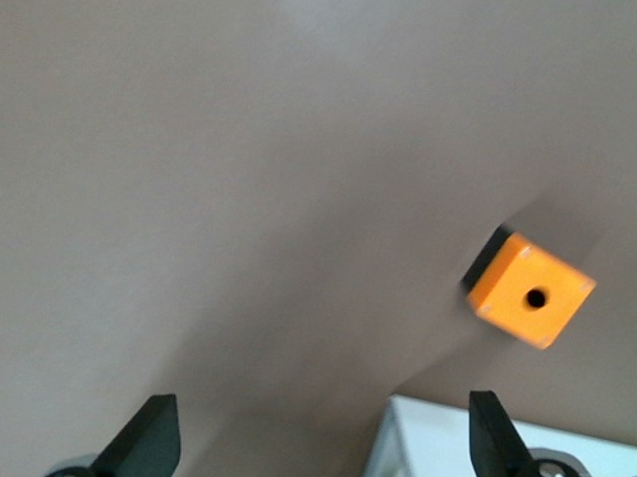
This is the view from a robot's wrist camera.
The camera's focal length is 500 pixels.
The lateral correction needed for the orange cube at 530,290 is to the right.
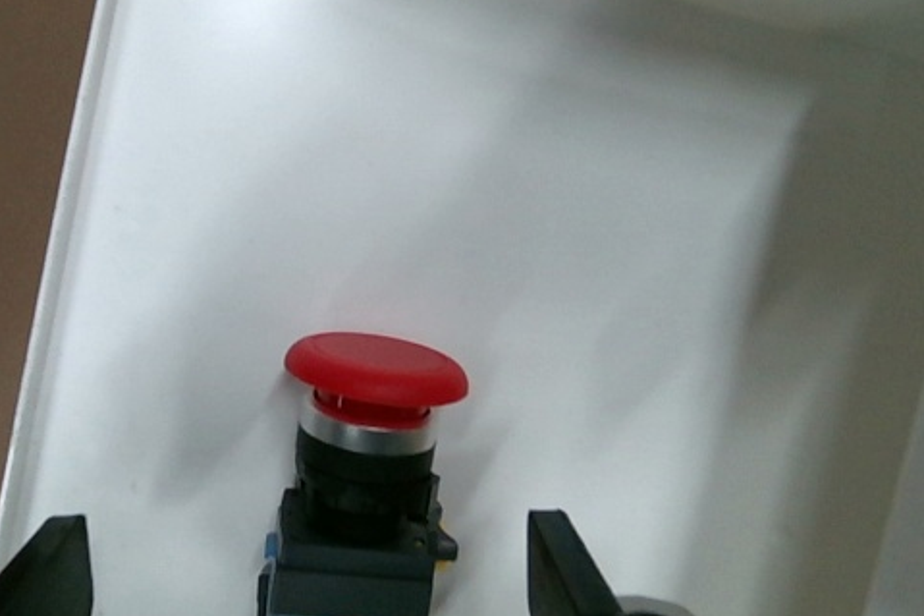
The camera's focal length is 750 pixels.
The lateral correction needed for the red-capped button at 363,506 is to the right.
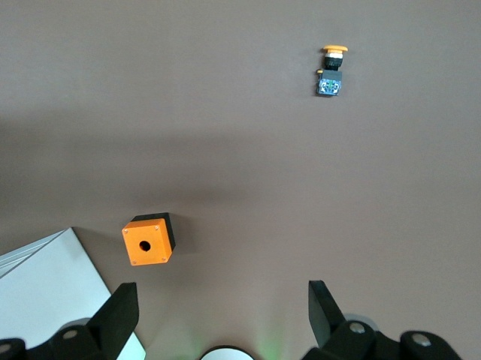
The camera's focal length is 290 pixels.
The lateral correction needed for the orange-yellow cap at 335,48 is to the right.
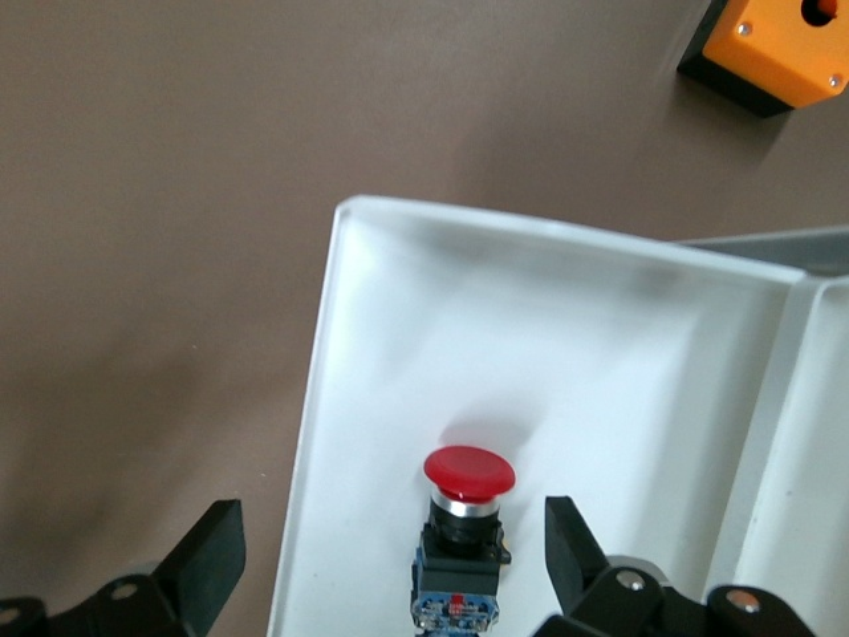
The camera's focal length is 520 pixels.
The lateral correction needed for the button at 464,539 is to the right.
